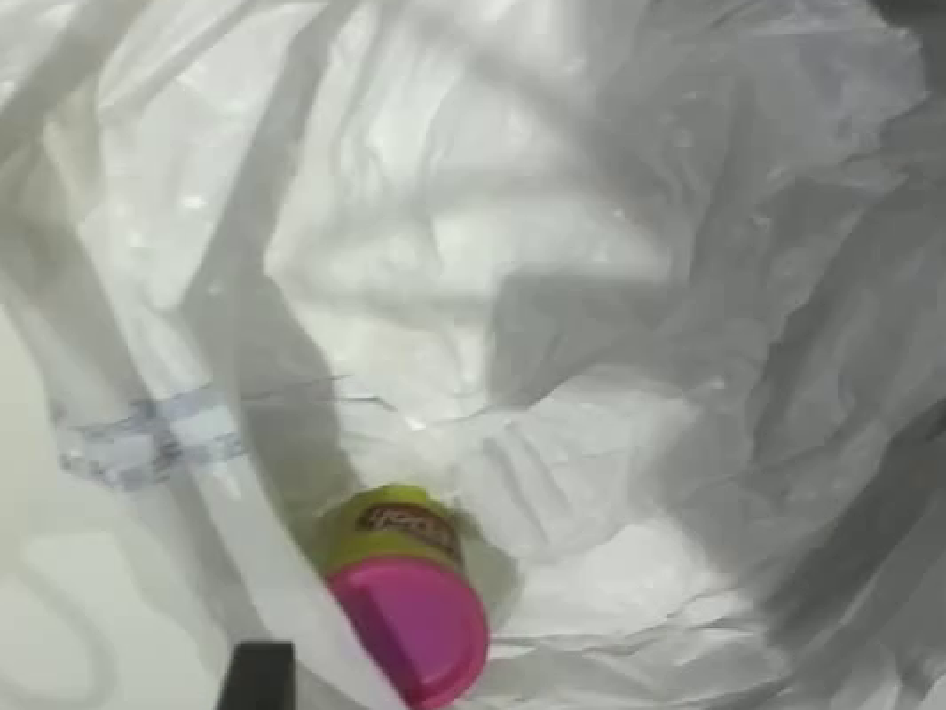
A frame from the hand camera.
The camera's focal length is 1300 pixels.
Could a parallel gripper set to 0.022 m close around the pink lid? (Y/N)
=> N
